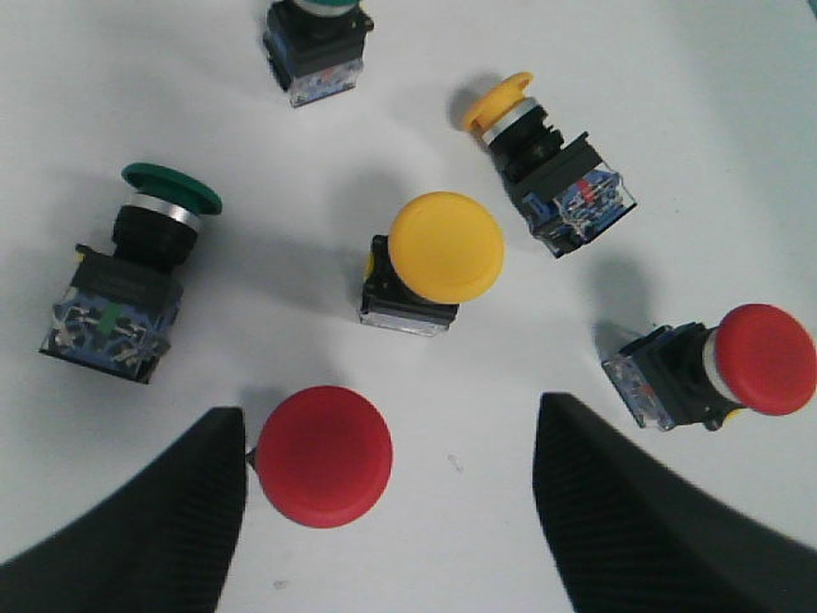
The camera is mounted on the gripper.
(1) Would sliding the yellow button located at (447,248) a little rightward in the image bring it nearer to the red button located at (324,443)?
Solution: no
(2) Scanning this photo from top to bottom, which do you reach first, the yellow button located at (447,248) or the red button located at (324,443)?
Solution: the yellow button
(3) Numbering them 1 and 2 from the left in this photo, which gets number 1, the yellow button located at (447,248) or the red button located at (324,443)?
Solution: the red button
